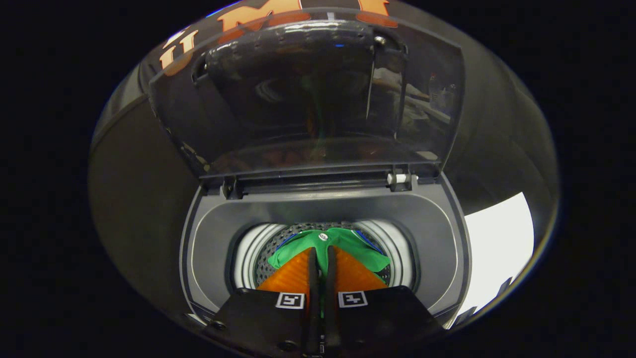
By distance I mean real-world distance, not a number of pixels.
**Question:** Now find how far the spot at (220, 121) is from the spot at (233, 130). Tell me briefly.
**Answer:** About 2.1 centimeters, straight-line.

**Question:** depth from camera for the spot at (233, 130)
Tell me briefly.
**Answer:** The depth is 15.3 centimeters.

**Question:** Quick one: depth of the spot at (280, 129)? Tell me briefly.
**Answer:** Close to 15.6 centimeters.

